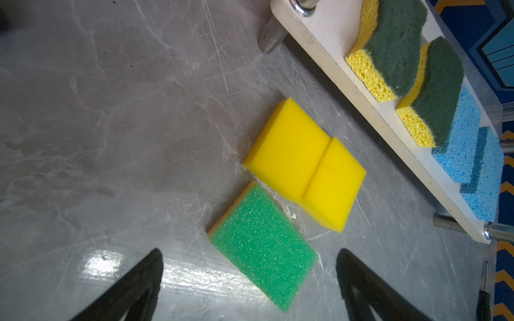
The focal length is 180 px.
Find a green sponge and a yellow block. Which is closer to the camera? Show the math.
Green sponge: pixel (254, 235), depth ≈ 18.0 cm
Yellow block: pixel (306, 165), depth ≈ 20.3 cm
Depths: 18.0 < 20.3
Closer: green sponge
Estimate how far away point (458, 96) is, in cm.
22.1
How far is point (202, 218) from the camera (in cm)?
18.0
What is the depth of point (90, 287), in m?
0.142
